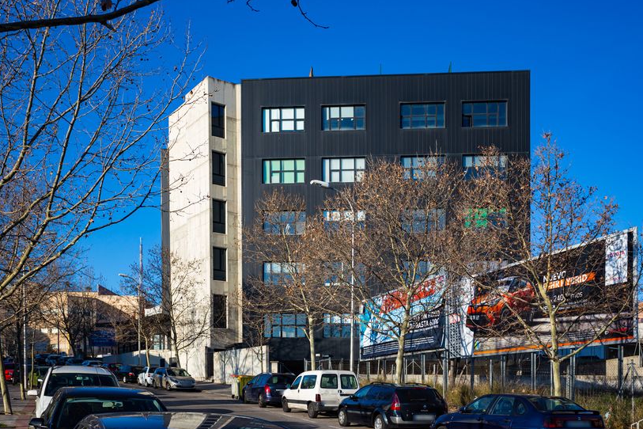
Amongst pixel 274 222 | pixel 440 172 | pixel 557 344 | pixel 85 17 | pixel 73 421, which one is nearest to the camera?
pixel 85 17

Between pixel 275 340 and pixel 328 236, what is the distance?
25.9m

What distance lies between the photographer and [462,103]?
53565 mm

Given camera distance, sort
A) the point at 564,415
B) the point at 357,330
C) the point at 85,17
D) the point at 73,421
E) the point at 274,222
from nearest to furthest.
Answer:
the point at 85,17 < the point at 73,421 < the point at 564,415 < the point at 274,222 < the point at 357,330

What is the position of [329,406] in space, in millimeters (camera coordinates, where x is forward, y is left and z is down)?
(26755, -269, 6514)

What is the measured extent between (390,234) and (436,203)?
2141 millimetres

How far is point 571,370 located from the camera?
22.8 m

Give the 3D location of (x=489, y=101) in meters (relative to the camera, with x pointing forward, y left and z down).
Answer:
(53.47, -11.40, -7.63)

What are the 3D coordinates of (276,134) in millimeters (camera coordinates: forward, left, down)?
(55251, 3155, -5563)

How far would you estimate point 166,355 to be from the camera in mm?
65843

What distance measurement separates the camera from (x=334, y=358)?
2105 inches

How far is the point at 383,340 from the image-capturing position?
38.4 metres

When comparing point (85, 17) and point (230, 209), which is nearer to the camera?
point (85, 17)

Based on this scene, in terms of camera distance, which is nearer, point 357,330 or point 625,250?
point 625,250

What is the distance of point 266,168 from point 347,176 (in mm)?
5913

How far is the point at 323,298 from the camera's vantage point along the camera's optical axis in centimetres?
3357

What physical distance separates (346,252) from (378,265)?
133cm

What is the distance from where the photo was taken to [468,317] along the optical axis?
27.4 m

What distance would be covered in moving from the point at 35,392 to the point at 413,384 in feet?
36.1

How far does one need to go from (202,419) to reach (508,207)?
17.6 meters

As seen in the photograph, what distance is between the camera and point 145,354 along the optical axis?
72.5 m

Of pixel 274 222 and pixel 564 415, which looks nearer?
pixel 564 415

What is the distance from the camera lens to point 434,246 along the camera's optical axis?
27.9 metres
